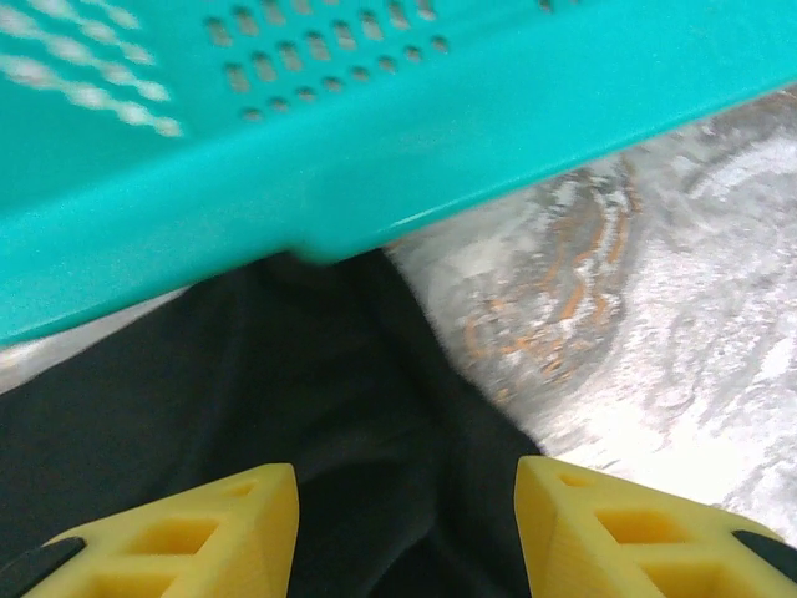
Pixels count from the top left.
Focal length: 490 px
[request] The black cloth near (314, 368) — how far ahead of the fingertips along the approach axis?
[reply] around 2.4 inches
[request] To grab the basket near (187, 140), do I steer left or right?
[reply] left
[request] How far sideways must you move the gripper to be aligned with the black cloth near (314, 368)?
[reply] left by 1.1 inches
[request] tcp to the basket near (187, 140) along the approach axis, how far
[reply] around 3.2 inches
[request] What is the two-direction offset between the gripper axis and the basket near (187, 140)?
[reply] left by 2.5 inches, then up by 2.1 inches
